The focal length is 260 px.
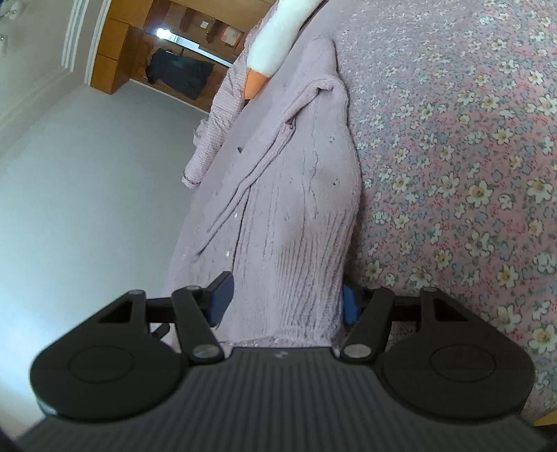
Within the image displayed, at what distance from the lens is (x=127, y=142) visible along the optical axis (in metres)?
2.56

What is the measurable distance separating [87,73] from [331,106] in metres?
3.98

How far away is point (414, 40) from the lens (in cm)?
16.2

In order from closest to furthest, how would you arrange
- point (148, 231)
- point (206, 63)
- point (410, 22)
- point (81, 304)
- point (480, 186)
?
point (480, 186) → point (410, 22) → point (81, 304) → point (148, 231) → point (206, 63)

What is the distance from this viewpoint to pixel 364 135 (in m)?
0.19

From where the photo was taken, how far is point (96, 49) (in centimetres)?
216.4

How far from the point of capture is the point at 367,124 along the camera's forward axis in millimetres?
189

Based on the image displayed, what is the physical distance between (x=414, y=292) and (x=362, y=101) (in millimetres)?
173

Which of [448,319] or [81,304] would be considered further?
[81,304]

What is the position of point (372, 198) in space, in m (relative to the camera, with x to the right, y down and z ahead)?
(0.055, -0.011, 0.154)

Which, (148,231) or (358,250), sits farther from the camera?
(148,231)

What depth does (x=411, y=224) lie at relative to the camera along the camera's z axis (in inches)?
4.75

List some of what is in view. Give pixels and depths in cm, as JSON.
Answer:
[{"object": "floral pink bedspread", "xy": [452, 173], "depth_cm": 10.5}, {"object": "pink checked cloth", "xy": [222, 104], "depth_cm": 108.9}, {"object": "white plush goose", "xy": [274, 45], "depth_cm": 70.1}]

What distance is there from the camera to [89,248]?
1.80 meters

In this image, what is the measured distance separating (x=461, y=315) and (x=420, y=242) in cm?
5.3

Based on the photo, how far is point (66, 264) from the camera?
5.208 ft

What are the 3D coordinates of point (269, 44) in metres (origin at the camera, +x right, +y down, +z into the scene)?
(-0.043, -0.549, 0.698)

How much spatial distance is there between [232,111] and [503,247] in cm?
117.2
